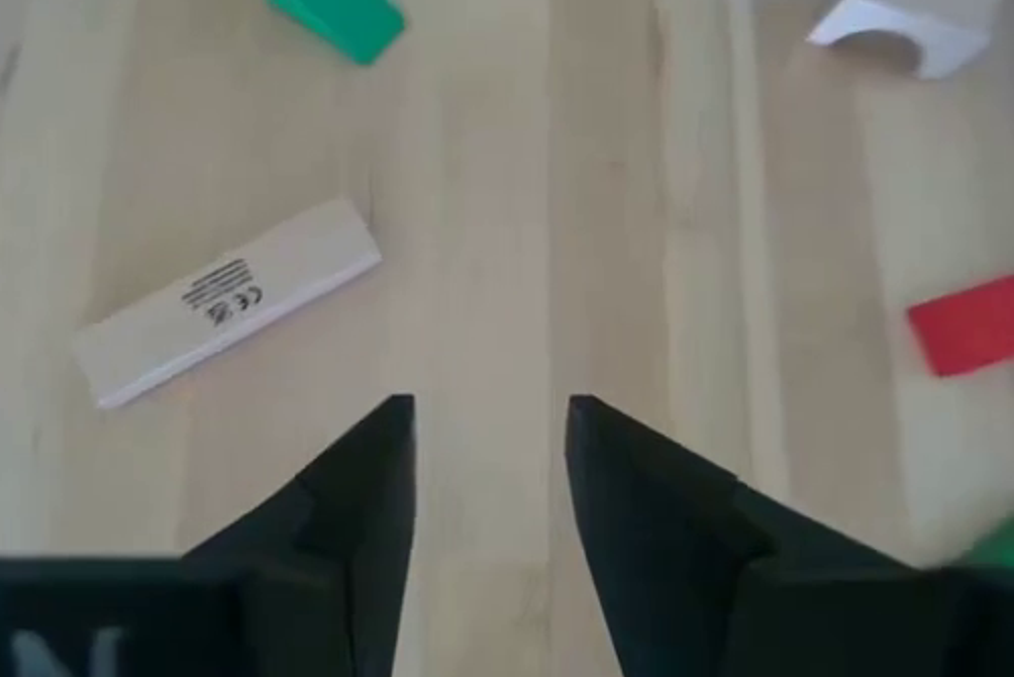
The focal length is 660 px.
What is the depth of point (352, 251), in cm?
26.2
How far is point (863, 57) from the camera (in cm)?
29.9
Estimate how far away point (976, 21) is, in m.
0.271
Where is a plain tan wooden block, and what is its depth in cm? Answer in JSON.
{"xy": [134, 350], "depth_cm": 24.9}
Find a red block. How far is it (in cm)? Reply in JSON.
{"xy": [996, 322], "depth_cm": 25.6}
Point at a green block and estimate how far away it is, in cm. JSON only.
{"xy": [328, 5], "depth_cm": 28.5}
